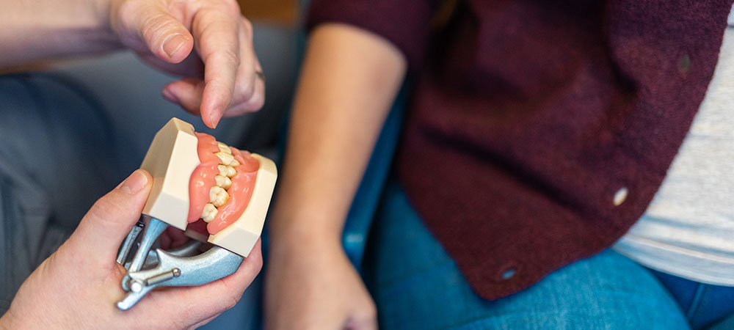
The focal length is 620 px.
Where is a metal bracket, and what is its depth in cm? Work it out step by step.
Location: (168, 264)
Opposite edges: (120, 262), (241, 261)
Span in the image = sqrt((241 - 120)^2 + (262 - 261)^2) = 121 px
Physical span: about 7.0 cm
Depth = focal length * physical span / span in the image = 620 * 7.0 / 121 = 35.9 cm
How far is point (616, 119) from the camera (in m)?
0.476
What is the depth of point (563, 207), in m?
0.504
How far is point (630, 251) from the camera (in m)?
0.495
